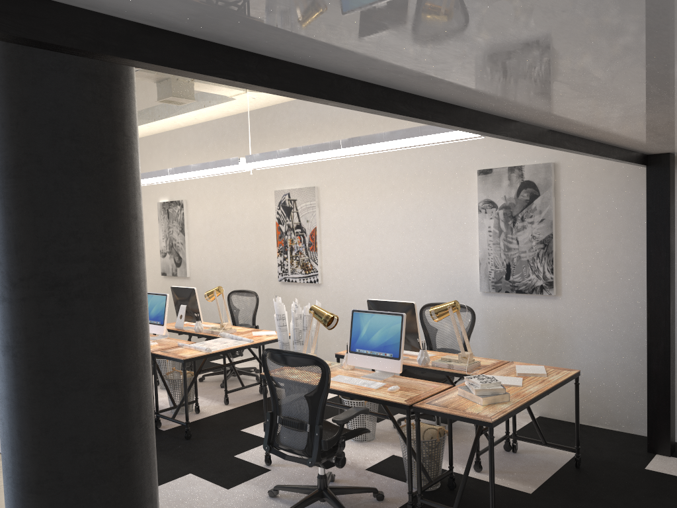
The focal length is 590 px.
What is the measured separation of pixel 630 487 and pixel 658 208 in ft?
6.58

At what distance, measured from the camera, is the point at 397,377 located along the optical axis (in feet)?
13.9

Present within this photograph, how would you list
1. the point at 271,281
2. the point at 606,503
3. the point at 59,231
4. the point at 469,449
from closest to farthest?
the point at 59,231, the point at 606,503, the point at 469,449, the point at 271,281

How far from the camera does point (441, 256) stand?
6.06m

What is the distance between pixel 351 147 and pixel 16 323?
3.19m

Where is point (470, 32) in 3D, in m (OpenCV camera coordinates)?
(0.32, -0.56, 1.43)

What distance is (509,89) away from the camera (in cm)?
206

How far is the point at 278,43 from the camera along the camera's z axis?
1454 mm

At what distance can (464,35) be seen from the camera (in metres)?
1.44

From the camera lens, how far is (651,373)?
447cm

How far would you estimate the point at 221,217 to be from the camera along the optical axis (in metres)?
8.43

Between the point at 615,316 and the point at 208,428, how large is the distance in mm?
3746

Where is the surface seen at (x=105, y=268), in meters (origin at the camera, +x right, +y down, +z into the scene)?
(-0.79, 0.02, 2.00)

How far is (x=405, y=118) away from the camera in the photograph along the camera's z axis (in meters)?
2.07

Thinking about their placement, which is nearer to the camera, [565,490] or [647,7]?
[647,7]

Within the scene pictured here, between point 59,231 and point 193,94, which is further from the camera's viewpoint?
point 193,94

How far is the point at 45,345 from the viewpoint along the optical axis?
193 cm

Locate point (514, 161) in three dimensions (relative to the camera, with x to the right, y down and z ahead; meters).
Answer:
(1.64, -0.95, 5.46)

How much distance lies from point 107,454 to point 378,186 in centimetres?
492

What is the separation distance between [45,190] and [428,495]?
3131mm

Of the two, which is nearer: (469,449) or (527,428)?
(469,449)

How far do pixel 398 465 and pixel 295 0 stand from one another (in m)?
3.90

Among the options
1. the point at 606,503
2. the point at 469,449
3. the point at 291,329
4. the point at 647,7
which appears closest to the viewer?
the point at 647,7
